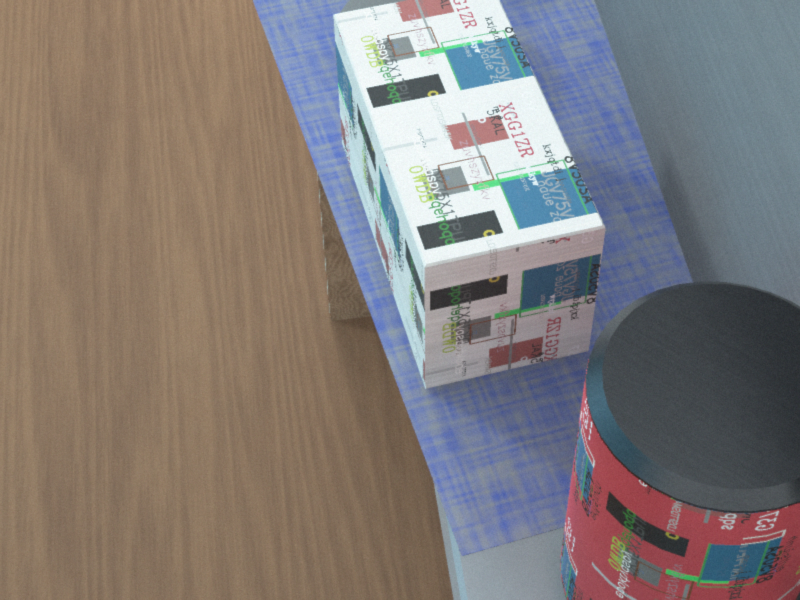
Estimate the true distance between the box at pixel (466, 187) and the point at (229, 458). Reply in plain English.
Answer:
909 millimeters or so.
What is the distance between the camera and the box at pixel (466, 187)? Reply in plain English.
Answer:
I'd estimate 500 millimeters.
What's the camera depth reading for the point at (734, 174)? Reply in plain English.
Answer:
Around 496 millimeters.
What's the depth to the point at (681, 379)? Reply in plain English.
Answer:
The point at (681, 379) sits about 401 millimeters away.
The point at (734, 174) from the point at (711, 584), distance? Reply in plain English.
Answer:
I get 147 millimeters.
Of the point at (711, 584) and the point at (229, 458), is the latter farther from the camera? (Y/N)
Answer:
Y.
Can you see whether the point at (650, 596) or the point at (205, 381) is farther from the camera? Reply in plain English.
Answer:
I'd go with the point at (205, 381).
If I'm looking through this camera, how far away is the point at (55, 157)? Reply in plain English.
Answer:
Somewhere near 1606 millimeters.
